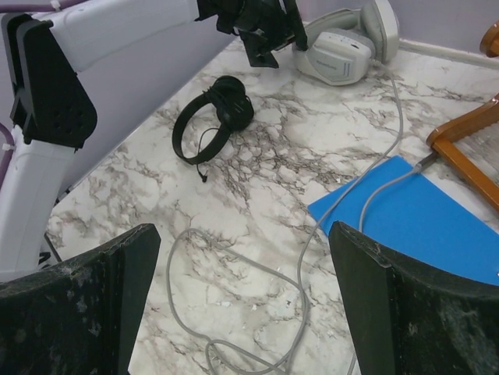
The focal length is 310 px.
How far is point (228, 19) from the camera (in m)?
0.461
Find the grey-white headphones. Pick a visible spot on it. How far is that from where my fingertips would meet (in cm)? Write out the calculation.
Where the fingertips would meet: at (239, 230), depth ~ 14.9 cm
Grey-white headphones: at (347, 38), depth ~ 50.2 cm
Forward = object depth - fingertip depth = 50.2 - 14.9 = 35.3 cm
Right of the fingertips ~ 16.4 cm
Down from the fingertips ~ -26.9 cm
Distance = sqrt(forward**2 + right**2 + down**2) = sqrt(35.3**2 + 16.4**2 + (-26.9)**2) = 47.3 cm
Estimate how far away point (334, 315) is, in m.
0.372
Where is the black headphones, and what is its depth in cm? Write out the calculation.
Location: (231, 101)
Edge pixels: (176, 153), (245, 89)
Apparent span = sqrt((245 - 176)**2 + (153 - 89)**2) = 94 px
True span ~ 18.3 cm
Depth = focal length * true span / apparent span = 310 * 18.3 / 94 = 60.4 cm
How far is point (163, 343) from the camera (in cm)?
41.9
